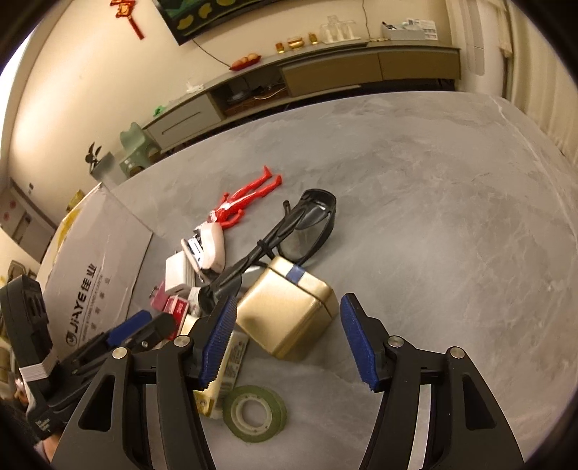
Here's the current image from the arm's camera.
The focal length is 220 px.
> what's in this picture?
a black robot gripper with blue-tipped fingers is over a grey table with a small pile of mixed objects on it.
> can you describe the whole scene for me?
a grey table has a cluster of items on it, including a cardboard-coloured box, a green ring, something red and branching, and some black objects. a black gripper with blue tips reaches in from the bottom, and a white box stands at the left. behind the table there's a cabinet against a pale wall, with a screen partly visible above it.
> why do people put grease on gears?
grease cuts down friction and wear so the gears run smoothly and last longer.
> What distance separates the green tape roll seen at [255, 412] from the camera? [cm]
13.0 cm.
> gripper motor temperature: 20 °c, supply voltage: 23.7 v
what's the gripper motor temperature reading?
20 °c
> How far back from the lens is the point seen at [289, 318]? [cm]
12.3 cm.
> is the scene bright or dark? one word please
bright
